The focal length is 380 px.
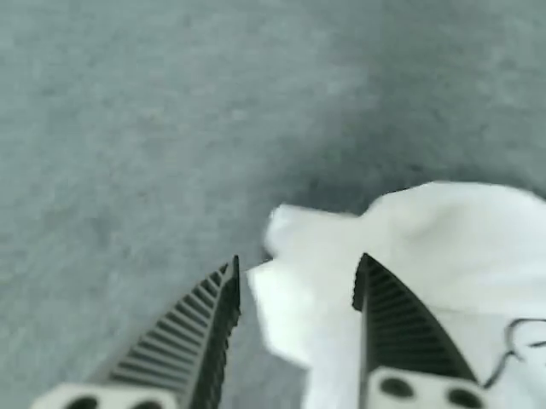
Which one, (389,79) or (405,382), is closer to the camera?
(405,382)

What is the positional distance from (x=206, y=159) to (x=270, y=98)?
0.045m

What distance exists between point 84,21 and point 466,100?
20.5cm

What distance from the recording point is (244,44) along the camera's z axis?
0.666 ft

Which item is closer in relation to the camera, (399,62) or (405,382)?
(405,382)

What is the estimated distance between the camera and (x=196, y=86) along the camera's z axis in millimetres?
201

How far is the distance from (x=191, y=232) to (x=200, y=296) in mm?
92

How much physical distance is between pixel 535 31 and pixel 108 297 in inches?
10.10

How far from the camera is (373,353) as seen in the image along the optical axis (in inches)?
3.39

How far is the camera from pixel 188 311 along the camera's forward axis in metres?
0.100

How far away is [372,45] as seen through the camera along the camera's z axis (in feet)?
0.656

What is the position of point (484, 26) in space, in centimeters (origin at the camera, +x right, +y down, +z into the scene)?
(10.9, -9.2, 19.8)

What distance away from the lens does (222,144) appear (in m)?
0.198

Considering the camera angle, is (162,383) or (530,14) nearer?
(162,383)

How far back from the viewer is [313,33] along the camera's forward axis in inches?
7.95

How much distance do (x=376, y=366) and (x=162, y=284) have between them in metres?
0.136

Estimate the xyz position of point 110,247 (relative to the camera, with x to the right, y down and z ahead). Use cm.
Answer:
(-8.2, 2.1, 19.7)

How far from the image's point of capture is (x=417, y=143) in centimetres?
19.3

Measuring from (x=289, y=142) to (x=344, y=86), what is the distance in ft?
0.133

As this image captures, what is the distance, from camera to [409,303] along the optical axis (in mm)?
102

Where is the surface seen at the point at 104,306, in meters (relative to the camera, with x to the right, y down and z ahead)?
(-0.084, 0.050, 0.194)
